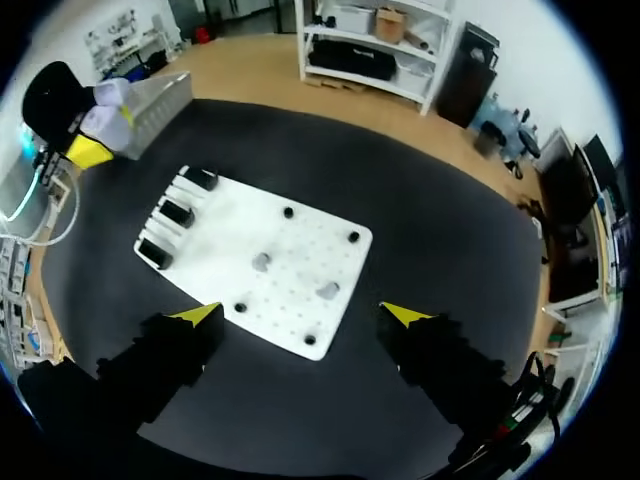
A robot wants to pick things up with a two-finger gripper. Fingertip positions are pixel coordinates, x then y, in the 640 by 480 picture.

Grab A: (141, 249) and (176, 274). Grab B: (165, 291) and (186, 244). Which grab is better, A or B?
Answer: A

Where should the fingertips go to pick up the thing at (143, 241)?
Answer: [[153, 270], [167, 242]]

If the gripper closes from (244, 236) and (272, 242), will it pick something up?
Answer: No

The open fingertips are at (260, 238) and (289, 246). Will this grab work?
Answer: No

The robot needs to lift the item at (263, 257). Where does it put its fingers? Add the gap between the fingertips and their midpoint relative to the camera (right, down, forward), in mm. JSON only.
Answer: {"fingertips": [[249, 266], [280, 265]], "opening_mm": 35, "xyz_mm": [-46, 36, 222]}

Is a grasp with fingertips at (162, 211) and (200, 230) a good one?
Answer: Yes

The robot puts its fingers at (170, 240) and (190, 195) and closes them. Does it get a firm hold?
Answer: Yes

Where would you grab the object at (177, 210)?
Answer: [[173, 231], [188, 204]]

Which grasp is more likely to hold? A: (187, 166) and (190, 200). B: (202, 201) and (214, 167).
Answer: B

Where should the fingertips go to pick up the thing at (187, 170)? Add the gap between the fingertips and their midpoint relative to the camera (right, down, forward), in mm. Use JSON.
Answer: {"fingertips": [[195, 195], [209, 169]], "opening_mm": 44, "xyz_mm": [-149, -72, 267]}

